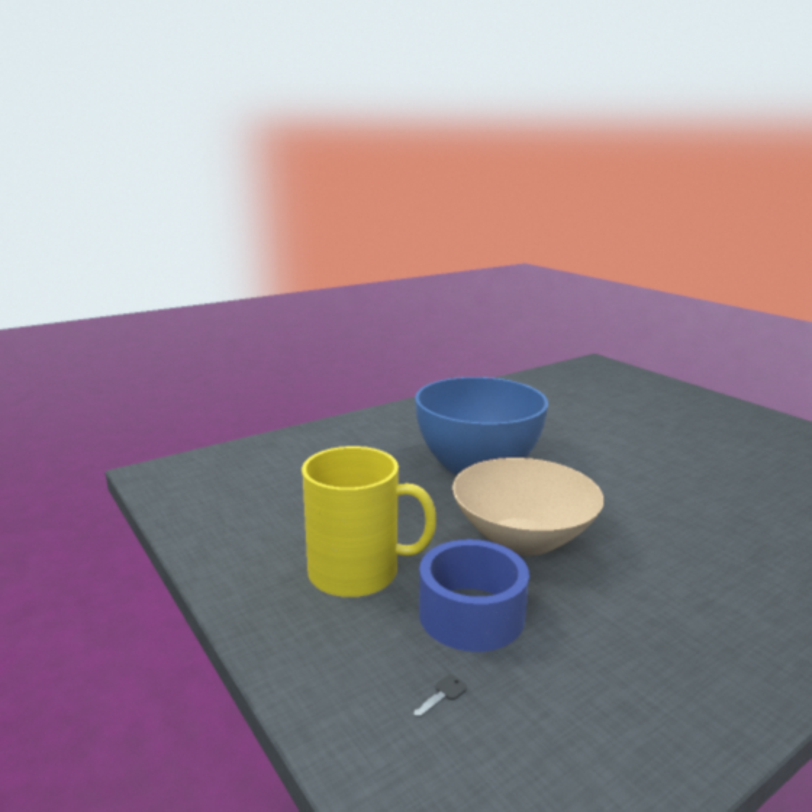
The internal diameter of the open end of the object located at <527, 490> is 15.0 centimeters.
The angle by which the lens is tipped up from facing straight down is 69 deg.
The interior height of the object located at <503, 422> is 8.8 centimeters.
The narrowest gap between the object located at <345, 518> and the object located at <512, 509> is 4.1 centimeters.
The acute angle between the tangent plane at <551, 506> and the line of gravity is 43 deg.
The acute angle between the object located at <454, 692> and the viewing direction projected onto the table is 46 deg.
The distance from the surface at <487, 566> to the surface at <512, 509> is 14.2 centimeters.
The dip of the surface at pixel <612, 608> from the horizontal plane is 0 deg.
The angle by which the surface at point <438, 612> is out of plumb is 0 deg.
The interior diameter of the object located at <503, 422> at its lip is 15.8 centimeters.
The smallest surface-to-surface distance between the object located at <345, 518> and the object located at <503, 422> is 15.2 centimeters.
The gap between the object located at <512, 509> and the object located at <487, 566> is 2.1 centimeters.
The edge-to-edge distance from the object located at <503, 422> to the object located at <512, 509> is 2.6 centimeters.
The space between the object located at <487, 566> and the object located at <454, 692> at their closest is 3.2 centimeters.
